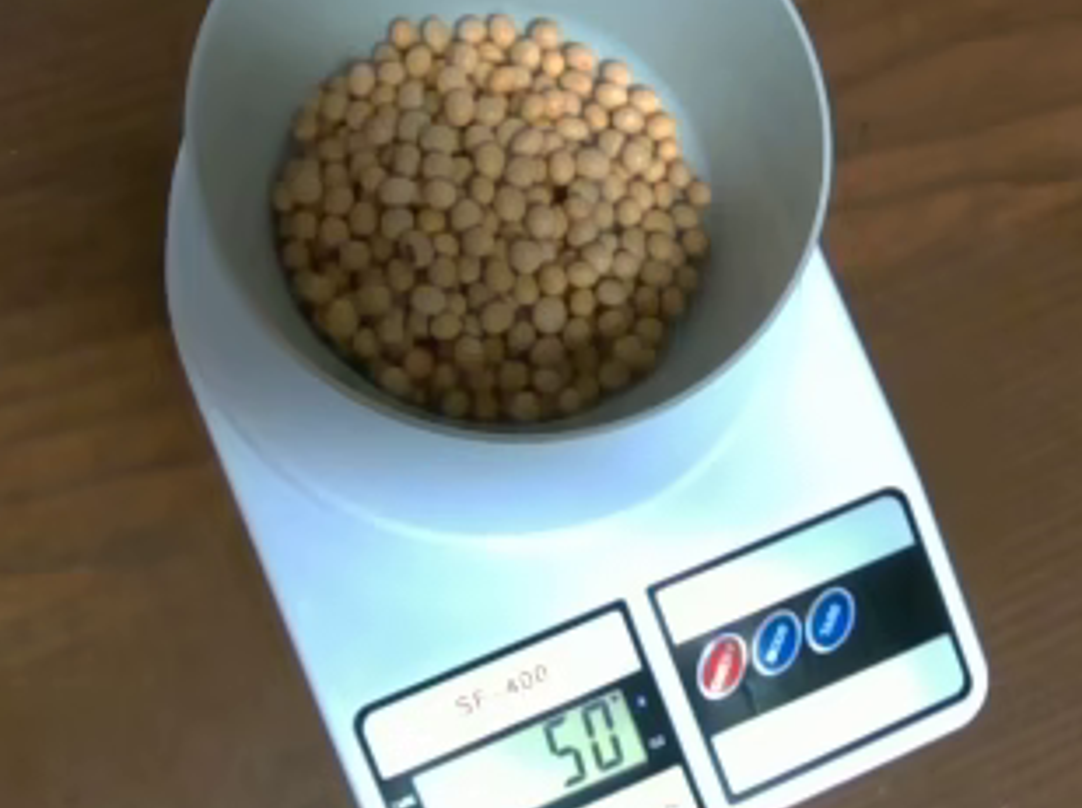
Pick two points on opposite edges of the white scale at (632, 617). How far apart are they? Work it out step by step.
Physical size ≈ 15.0 cm
Opposite edges: (271, 578), (860, 345)
Size in the image = √((860 - 271)² + (578 - 345)²) = 633 px
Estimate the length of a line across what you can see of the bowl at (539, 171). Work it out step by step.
Physical size ≈ 11.8 cm
Opposite edges: (194, 171), (828, 171)
Size in the image = 828 - 194 = 634 px
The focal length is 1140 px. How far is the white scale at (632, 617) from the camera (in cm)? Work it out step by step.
Distance = focal length · physical size / size in the image = 1140 · 15.0 / 633 = 27.0 cm
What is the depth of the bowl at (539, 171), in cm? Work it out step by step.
Distance = focal length · physical size / size in the image = 1140 · 11.8 / 634 = 21.2 cm
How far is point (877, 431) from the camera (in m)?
0.275
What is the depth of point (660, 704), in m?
0.266
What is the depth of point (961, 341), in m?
0.304
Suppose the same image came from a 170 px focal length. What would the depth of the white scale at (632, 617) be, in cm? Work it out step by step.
Distance = focal length · physical size / size in the image = 170 · 15.0 / 633 = 4.0 cm
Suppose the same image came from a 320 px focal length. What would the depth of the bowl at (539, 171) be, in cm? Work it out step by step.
Distance = focal length · physical size / size in the image = 320 · 11.8 / 634 = 6.0 cm
